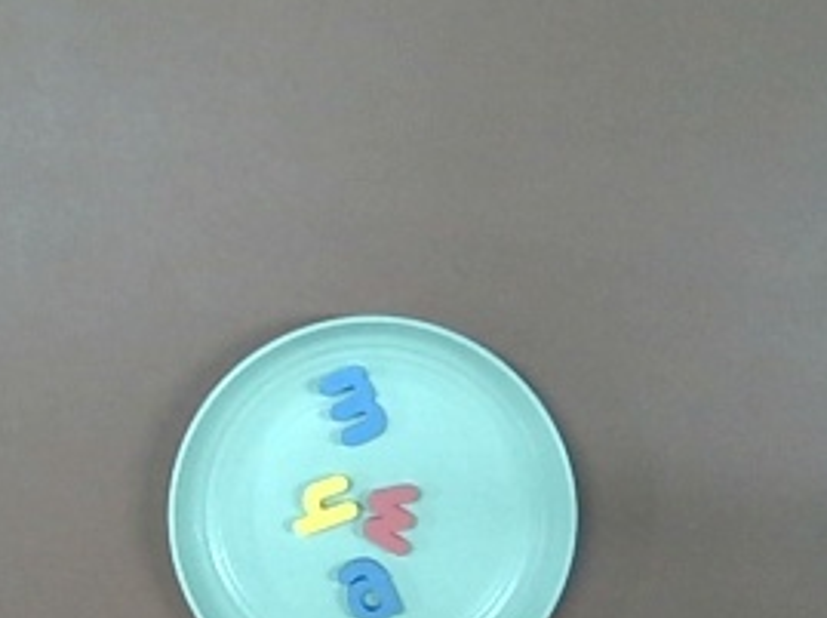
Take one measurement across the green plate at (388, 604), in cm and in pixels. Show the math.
Real size ≈ 20.0 cm
Opposite edges: (170, 516), (576, 516)
Size in pixels = 576 − 170 = 406 px
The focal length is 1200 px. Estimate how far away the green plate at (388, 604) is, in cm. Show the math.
Depth = focal length × real size ÷ size in pixels = 1200 × 20.0 ÷ 406 = 59.1 cm
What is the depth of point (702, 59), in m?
0.575
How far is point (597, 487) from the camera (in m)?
0.603
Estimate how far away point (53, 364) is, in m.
0.610
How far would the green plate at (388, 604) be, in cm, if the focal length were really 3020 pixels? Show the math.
Depth = focal length × real size ÷ size in pixels = 3020 × 20.0 ÷ 406 = 148.8 cm
